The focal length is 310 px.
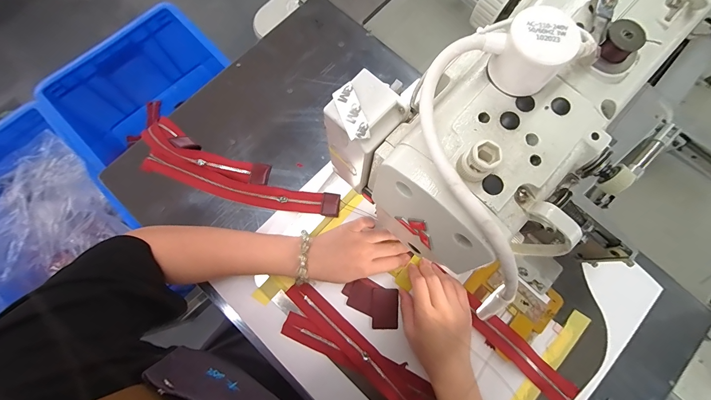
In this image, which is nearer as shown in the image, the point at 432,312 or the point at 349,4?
the point at 432,312

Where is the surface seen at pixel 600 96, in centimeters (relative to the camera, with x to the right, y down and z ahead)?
(16.4, -6.9, 20.6)

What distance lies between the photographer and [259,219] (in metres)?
0.440

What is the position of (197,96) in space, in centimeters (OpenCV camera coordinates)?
(-24.6, -16.1, 47.9)

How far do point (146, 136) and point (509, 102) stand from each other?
494 millimetres

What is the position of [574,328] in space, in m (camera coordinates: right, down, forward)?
(0.295, 0.173, 0.414)

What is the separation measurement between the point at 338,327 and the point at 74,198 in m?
0.601

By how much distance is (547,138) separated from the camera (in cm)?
19.5

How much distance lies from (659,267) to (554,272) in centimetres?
17.9

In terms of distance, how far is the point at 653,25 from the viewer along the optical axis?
0.222 m

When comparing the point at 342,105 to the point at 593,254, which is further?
the point at 593,254

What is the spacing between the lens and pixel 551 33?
0.565ft

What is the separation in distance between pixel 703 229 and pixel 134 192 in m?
0.857

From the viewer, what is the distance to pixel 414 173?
0.192 m

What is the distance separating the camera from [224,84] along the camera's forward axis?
48.0cm

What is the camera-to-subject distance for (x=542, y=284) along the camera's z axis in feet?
1.359

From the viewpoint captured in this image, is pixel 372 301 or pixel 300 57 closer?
pixel 372 301

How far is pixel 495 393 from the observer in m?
0.392

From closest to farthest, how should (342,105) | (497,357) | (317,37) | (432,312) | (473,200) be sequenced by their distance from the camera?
(473,200)
(342,105)
(432,312)
(497,357)
(317,37)

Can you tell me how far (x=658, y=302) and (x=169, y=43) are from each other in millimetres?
1132

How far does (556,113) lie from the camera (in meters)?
0.199

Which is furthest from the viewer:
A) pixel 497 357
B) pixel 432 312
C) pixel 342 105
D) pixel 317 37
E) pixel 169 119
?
pixel 317 37

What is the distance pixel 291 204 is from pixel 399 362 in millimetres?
257
